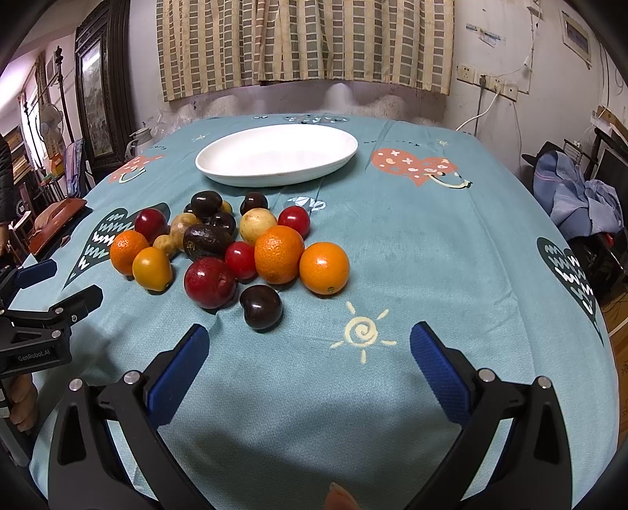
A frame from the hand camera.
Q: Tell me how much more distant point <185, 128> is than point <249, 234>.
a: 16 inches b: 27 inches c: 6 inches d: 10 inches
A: a
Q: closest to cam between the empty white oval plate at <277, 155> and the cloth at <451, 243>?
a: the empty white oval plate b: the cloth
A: b
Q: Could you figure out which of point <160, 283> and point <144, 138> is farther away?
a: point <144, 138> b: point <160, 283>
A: a
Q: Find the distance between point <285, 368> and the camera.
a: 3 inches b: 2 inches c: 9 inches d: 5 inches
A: d
